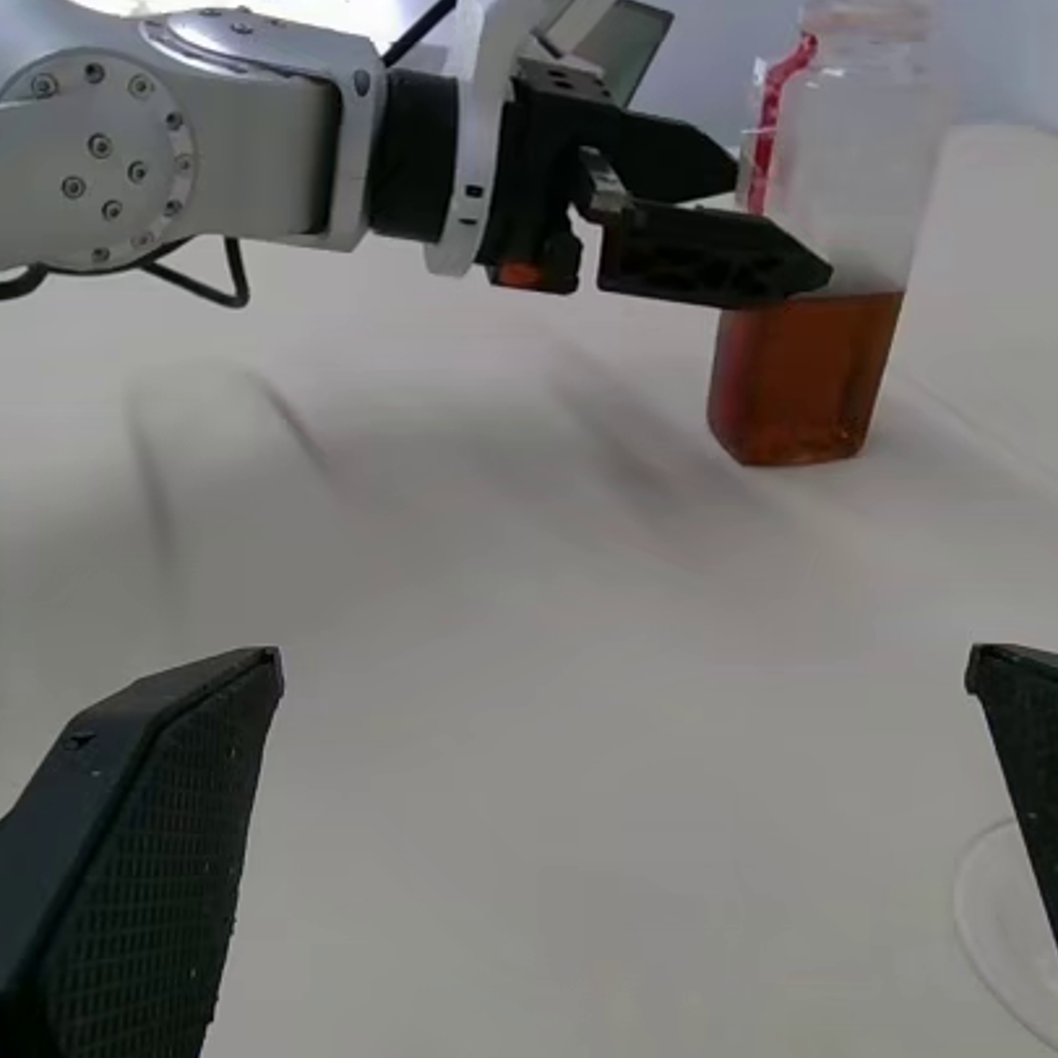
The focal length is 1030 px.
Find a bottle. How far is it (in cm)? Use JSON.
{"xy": [869, 108], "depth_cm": 30.2}
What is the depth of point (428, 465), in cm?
36.1
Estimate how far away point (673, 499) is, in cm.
34.9
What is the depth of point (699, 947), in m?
0.214
